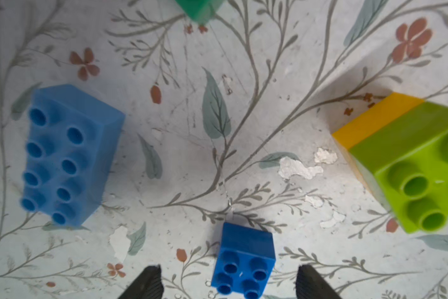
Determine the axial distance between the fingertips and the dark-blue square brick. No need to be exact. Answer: 2 cm
